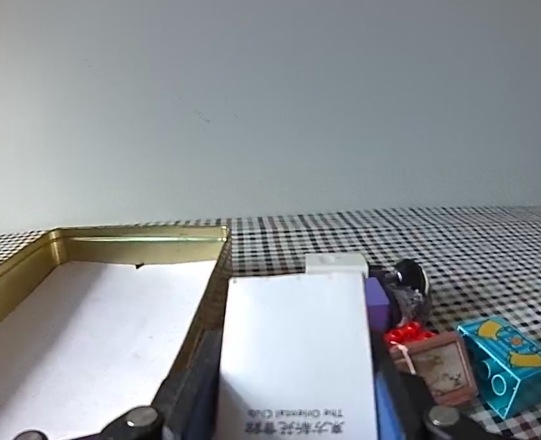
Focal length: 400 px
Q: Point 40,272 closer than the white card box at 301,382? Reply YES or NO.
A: NO
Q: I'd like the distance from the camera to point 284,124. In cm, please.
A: 51.8
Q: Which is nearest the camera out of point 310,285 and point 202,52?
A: point 310,285
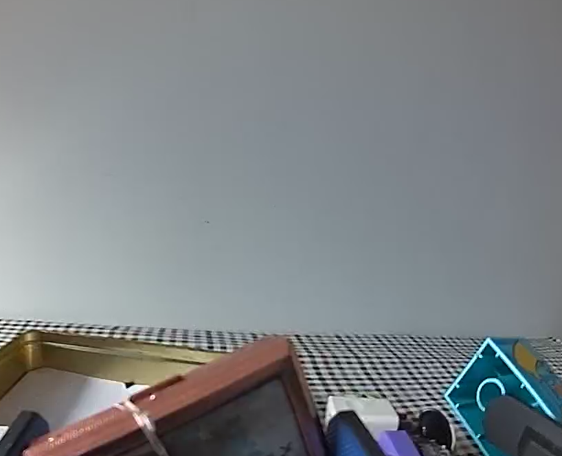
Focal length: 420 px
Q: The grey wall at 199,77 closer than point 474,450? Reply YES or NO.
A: NO
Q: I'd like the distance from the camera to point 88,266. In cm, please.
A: 48.2
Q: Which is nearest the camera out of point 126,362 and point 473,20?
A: point 126,362
